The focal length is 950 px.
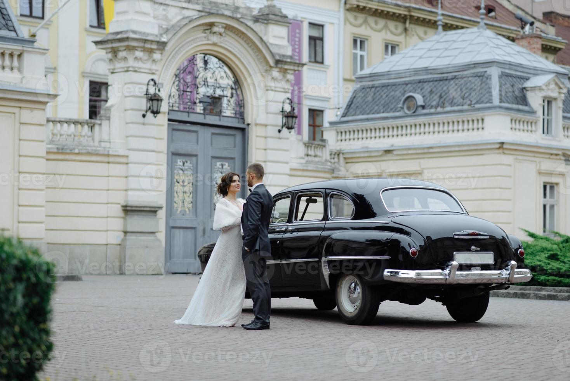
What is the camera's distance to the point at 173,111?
24.5 metres

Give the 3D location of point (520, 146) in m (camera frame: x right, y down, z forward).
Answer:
(6.37, -1.18, 25.84)

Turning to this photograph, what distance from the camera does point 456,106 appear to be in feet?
88.3

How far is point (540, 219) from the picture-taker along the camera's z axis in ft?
87.0

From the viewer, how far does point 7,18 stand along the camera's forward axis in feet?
65.8

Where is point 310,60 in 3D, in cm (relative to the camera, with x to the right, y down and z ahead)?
(103, -517, 3816)

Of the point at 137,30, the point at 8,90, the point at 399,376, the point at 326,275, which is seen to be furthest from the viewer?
the point at 137,30

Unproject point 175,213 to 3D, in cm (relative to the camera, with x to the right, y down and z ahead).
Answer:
(-280, 58, 2444)

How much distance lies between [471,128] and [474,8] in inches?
807

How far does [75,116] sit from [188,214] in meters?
8.06

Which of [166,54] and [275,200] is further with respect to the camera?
[166,54]

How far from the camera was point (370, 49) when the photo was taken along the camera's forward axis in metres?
40.1

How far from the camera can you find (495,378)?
7441 millimetres

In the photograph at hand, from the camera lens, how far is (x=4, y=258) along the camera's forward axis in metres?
5.50

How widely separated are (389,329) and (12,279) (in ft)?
20.7

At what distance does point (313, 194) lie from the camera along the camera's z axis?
12648mm

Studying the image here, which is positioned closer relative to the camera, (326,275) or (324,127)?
(326,275)

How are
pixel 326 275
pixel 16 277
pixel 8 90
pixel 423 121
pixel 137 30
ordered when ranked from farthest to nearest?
pixel 423 121 → pixel 137 30 → pixel 8 90 → pixel 326 275 → pixel 16 277

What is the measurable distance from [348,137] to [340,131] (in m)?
0.38

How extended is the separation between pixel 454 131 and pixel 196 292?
53.8ft

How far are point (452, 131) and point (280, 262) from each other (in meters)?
15.2

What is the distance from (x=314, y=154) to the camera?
28125 millimetres

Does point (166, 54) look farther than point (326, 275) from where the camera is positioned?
Yes
